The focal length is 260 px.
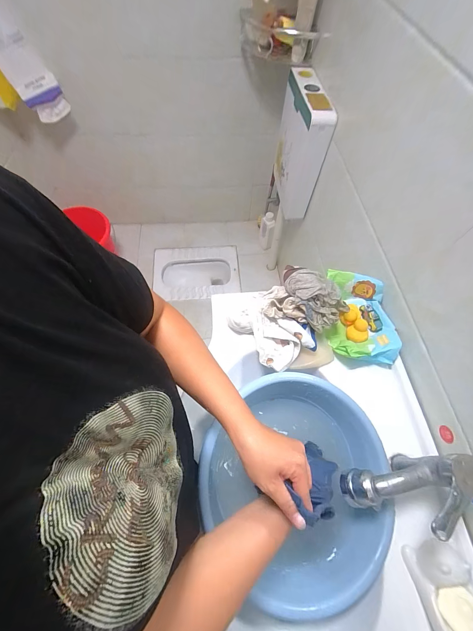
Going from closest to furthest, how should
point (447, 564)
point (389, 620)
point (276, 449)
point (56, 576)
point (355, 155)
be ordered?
1. point (56, 576)
2. point (276, 449)
3. point (447, 564)
4. point (389, 620)
5. point (355, 155)

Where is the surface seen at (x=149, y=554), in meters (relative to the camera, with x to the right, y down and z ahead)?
(-0.064, 0.177, 0.193)

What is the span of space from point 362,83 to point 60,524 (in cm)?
118.0

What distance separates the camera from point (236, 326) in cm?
57.6

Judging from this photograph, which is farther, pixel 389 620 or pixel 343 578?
pixel 389 620

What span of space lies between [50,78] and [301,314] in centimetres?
150.4

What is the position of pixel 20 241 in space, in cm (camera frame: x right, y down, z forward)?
(-13.5, -4.6, 16.3)

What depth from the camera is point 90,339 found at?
0.646 ft

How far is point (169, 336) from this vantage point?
0.35 m

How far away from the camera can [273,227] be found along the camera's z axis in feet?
5.58

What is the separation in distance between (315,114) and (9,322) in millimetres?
1070

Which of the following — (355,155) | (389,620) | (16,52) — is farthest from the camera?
(16,52)

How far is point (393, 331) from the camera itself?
1.983ft

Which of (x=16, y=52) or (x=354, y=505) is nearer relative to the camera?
(x=354, y=505)

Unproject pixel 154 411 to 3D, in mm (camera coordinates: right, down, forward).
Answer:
(-78, 91, 246)

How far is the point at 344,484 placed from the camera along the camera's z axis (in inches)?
16.98

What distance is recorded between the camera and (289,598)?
394mm

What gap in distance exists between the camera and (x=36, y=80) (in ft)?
3.68

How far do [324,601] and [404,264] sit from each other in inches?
24.79

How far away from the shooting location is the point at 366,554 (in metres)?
0.43

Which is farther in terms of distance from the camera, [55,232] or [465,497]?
[465,497]

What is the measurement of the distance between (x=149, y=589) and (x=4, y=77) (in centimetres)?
173.1

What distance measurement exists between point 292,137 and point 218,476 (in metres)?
1.20
